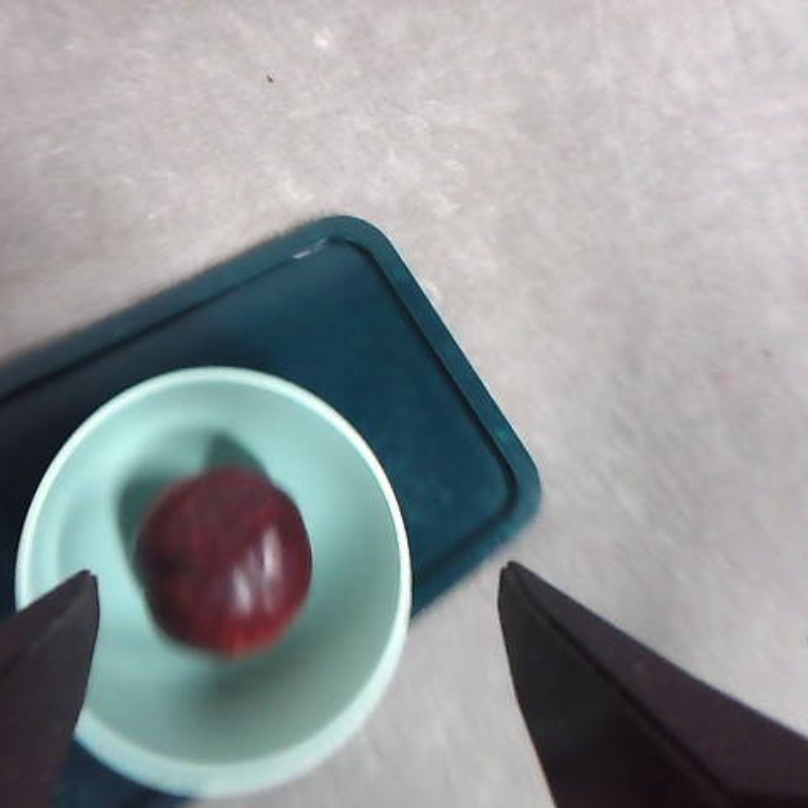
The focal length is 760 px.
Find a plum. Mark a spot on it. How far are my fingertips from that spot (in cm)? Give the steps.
Where the fingertips would meet: at (308, 588), depth ≈ 12.3 cm
Plum: at (224, 561), depth ≈ 23.7 cm
Forward = object depth - fingertip depth = 23.7 - 12.3 = 11.4 cm
Right of the fingertips ≈ -2.5 cm
Down from the fingertips ≈ 1.9 cm
Distance = √(forward² + right² + down²) = √(11.4² + (-2.5)² + 1.9²) = 11.8 cm
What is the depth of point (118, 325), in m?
0.301
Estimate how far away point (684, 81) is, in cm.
45.1
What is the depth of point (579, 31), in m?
0.436
